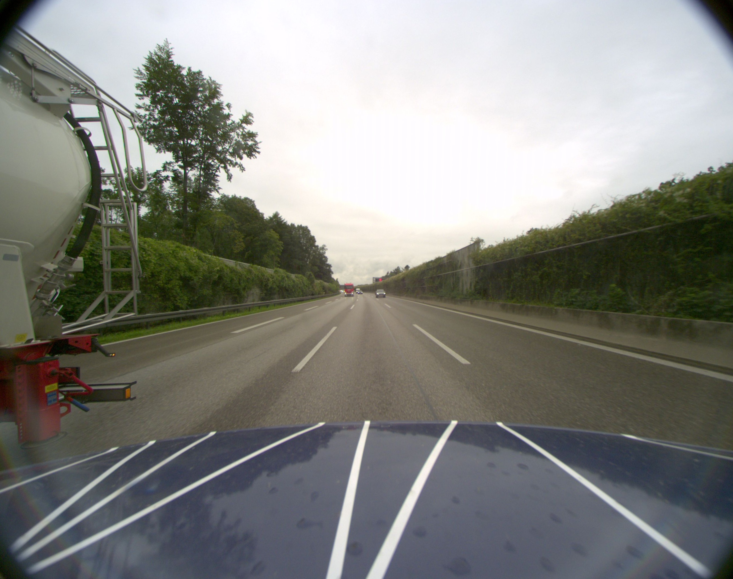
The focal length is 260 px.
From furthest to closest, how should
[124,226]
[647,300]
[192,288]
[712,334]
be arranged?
1. [192,288]
2. [647,300]
3. [712,334]
4. [124,226]

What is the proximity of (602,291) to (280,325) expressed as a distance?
12.8 metres

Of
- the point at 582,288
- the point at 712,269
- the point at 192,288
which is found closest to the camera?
the point at 712,269

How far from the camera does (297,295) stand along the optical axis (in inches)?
1570

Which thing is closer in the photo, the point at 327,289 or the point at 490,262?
the point at 490,262

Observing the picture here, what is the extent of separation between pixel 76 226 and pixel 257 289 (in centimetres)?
2645

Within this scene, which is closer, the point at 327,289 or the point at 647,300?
the point at 647,300

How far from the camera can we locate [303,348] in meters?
7.64

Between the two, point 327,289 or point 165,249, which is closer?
point 165,249

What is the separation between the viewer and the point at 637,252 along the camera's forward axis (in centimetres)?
697

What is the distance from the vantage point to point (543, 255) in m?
10.1

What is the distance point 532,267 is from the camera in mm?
11324

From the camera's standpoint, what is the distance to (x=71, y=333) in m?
2.53

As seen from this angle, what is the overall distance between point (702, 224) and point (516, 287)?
24.1 ft

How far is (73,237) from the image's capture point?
231cm

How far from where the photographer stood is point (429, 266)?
94.8 ft

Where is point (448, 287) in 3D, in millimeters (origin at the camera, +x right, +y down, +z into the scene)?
(7198, -408, 23084)

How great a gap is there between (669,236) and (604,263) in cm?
170

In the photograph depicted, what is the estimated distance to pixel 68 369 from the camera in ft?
8.51

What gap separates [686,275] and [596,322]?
197cm

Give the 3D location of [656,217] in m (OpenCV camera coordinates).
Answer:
(6.65, -1.72, 5.94)

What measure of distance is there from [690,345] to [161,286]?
19.1 meters

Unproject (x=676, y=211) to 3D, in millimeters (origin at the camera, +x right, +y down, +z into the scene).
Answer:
(6662, -1747, 5560)
